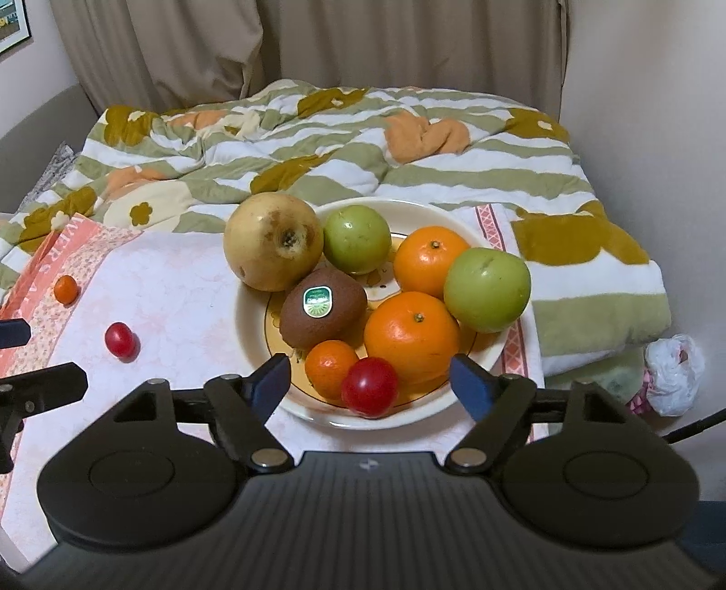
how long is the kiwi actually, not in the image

Best guess, 6.2 cm.

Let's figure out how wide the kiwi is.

About 4.2 cm, judging by the image.

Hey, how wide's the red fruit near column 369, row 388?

About 2.8 cm, judging by the image.

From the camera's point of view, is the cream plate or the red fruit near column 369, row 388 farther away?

My answer is the cream plate.

